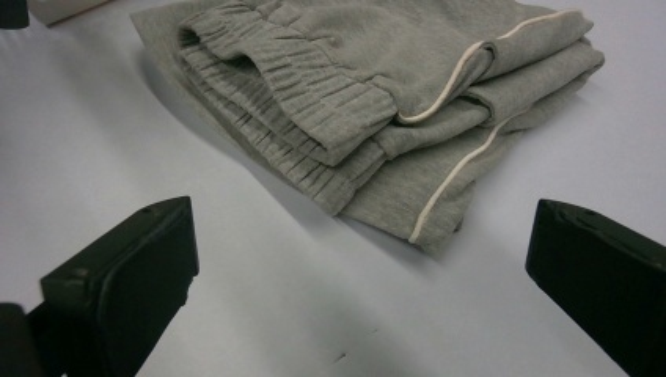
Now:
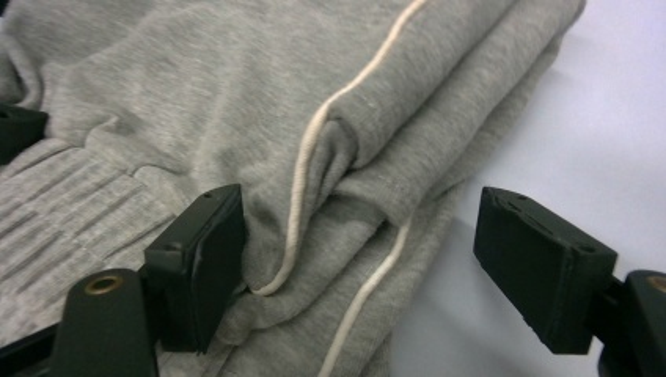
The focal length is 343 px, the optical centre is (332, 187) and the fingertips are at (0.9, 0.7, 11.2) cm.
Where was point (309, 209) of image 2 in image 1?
[454, 87]
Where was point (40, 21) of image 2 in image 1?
out of view
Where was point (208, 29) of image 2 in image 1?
[385, 22]
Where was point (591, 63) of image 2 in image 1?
[600, 98]
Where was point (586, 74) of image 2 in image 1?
[597, 103]
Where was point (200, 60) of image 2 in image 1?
[379, 36]
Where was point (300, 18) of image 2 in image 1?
[445, 29]
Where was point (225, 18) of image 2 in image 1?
[395, 19]
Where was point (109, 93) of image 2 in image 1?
[331, 26]
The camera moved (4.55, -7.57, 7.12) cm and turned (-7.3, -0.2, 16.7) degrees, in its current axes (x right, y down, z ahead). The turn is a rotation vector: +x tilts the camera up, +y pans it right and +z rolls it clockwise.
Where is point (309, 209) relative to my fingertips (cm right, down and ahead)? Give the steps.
Match in image 1: (454, 87)
Lens distortion: small
With the camera's turn undone = (454, 87) rotated by (7.3, 0.2, -16.7) degrees = (420, 4)
Parallax in y = 4 - 209 = -205 px
Pixels from centre = 4 - 187 = -183 px
Depth = (focal length * move down - pixels from centre * move ahead) / parallax = (343 * (-7.57) - (-183) * 7.12) / (-205) = (-2596.51 - (-1302.96)) / (-205) = -1293.55 / (-205) = 6.3 cm
Right of the camera = (x - centre x) * depth / focal length = (309 - 332) * 6.3 / 343 = -0.4 cm
Down from the camera = (y - centre y) * depth / focal length = (209 - 187) * 6.3 / 343 = 0.4 cm
Offset = (right, down, depth) - fingertips = (-0.4, 0.4, 6.3) - (0.9, 0.7, 11.2) = (-1.3, -0.3, -4.9) cm
If I closed now, would that point be between the fingertips? maybe
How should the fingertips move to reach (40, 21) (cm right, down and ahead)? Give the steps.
Match in image 1: out of view, so can't triangulate
Depth by eye ≈ 12.2 cm
Right of the camera = (x - centre x) * depth / focal length = (40 - 332) * 12.2 / 343 = -10.4 cm
Down from the camera = (y - centre y) * depth / focal length = (21 - 187) * 12.2 / 343 = -5.9 cm
Offset = (right, down, depth) - fingertips = (-10.4, -5.9, 12.2) - (0.9, 0.7, 11.2) = (-11.3, -6.6, 1.0) cm
If I closed now, would that point be between the fingertips? no
